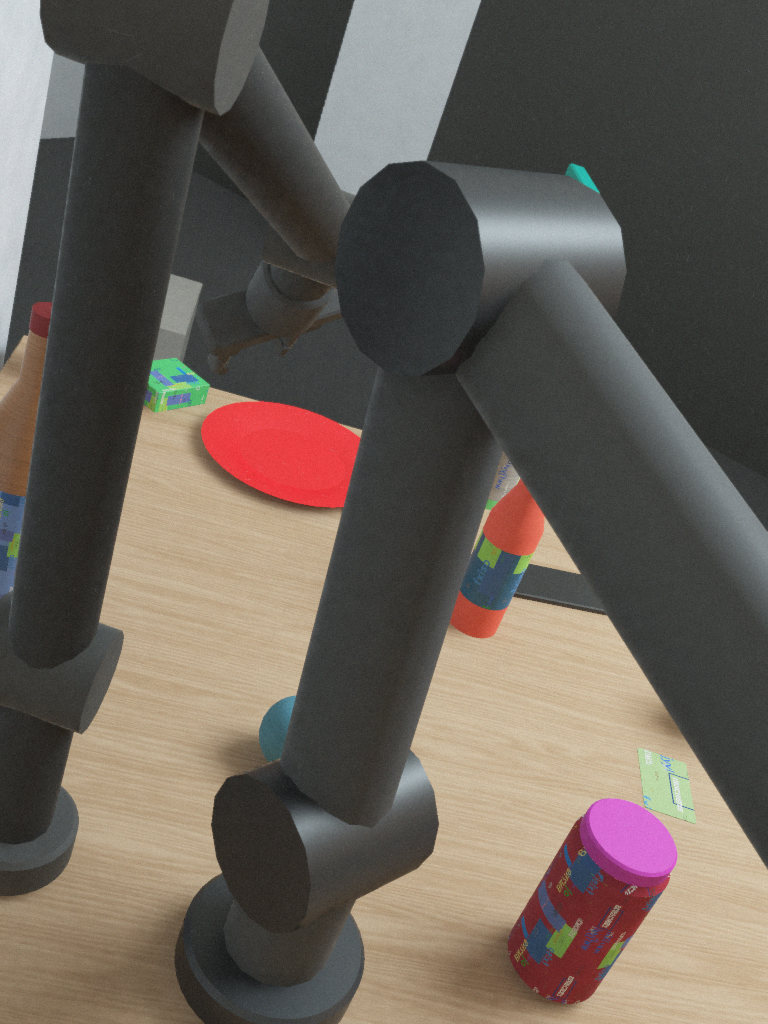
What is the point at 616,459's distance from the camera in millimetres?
472

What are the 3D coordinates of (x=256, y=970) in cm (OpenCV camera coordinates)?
(-8.5, 30.6, 74.6)

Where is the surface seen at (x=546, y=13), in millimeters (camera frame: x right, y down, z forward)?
(610, -1871, 4193)

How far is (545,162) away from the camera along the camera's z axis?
4.37 metres

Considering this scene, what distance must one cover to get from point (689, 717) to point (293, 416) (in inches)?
42.76

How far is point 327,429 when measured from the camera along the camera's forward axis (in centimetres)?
148.7

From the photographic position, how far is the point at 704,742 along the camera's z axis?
44.5 cm

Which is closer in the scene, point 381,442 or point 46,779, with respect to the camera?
point 381,442

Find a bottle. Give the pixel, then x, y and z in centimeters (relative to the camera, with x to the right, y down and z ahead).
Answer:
[498,563], at (12.0, 5.4, 117.0)

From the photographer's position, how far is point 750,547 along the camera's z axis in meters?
0.45

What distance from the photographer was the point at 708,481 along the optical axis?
0.47 metres

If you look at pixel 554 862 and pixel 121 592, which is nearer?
pixel 554 862

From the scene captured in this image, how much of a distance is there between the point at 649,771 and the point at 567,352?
0.73 metres

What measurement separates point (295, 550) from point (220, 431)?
228mm

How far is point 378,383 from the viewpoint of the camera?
1.907ft

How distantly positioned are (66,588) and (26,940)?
0.28 m

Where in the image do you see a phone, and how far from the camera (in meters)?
(557,589), 1.342 meters

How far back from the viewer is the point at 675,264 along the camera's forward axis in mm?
4248
